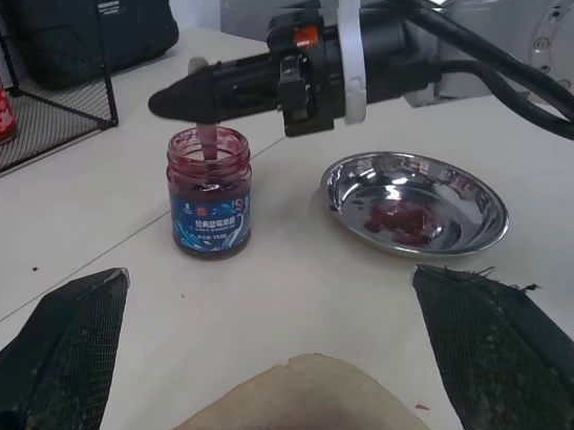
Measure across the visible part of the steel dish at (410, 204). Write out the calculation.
Actual size ≈ 13.6 cm
Edge pixels: (320, 182), (507, 229)
Apparent size = √((507 − 320)² + (229 − 182)²) = 193 px
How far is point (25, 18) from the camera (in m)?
0.473
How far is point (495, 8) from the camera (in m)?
0.187
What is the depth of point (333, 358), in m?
0.221
